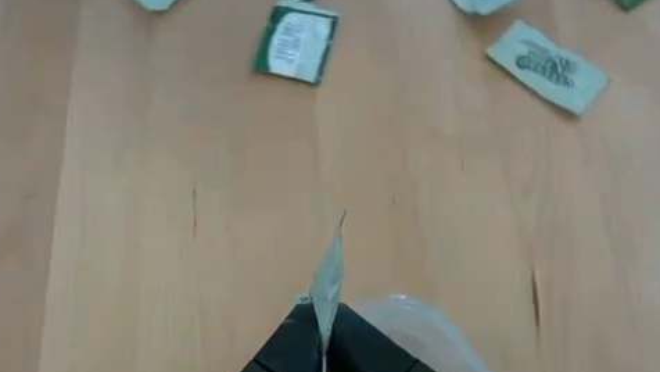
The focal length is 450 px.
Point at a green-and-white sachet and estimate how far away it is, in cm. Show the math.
Location: (558, 74)
Edge pixels: (502, 37), (596, 99)
Size in the image = sqrt((596 - 502)^2 + (99 - 37)^2) = 113 px
Actual size ≈ 6.0 cm
Distance = focal length * actual size / size in the image = 450 * 6.0 / 113 = 23.9 cm
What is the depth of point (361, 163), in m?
0.23
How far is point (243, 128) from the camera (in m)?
0.24
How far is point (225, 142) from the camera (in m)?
0.24
